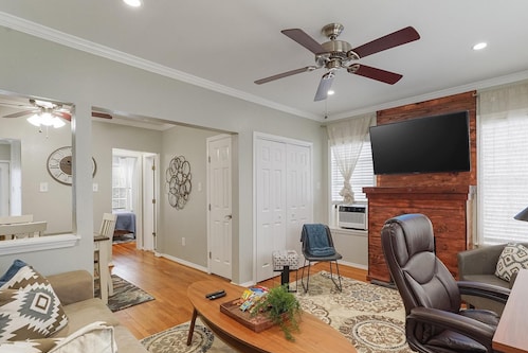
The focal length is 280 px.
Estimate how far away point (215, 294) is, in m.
2.321
